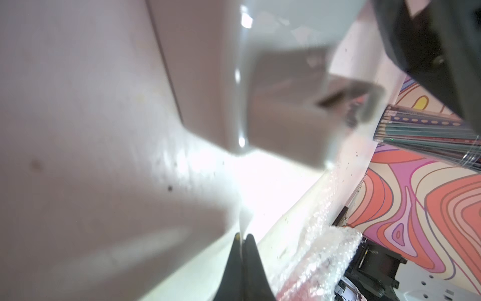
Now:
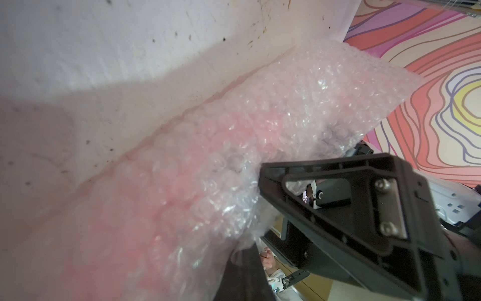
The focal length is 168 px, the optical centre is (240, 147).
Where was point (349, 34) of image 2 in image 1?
[377, 148]
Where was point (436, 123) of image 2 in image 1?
out of view
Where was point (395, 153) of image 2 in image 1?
[464, 273]
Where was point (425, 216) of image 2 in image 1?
out of view
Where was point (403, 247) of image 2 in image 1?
moved
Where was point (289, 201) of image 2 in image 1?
moved
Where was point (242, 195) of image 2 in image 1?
out of view
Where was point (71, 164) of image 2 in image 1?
out of view
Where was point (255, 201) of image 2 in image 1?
out of view
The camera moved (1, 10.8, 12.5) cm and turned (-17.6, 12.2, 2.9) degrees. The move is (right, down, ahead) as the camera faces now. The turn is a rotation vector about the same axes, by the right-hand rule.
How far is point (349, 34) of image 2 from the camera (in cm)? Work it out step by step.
Match in image 1: (377, 148)
Lens distortion: small, but non-square pixels can throw off triangulation
Depth ≈ 49.0 cm
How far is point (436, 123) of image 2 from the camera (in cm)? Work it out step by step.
Match in image 1: out of view, so can't triangulate
Depth ≈ 47.8 cm
